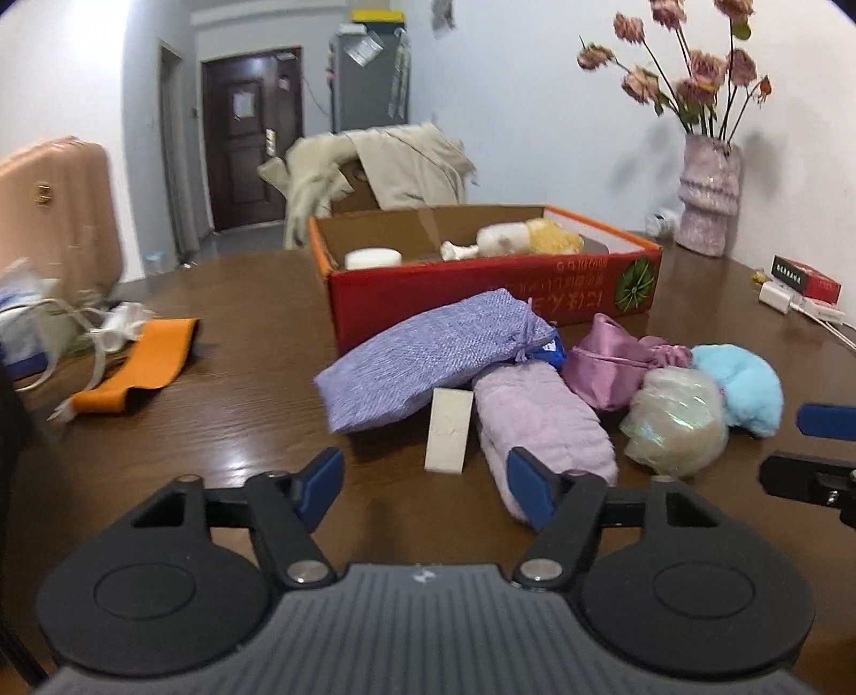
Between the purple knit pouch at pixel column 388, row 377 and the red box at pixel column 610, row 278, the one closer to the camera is the purple knit pouch.
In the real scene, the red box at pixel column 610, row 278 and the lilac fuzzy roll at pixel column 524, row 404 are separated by 21.1 centimeters, point to point.
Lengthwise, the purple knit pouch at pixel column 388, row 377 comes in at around 13.3 centimeters.
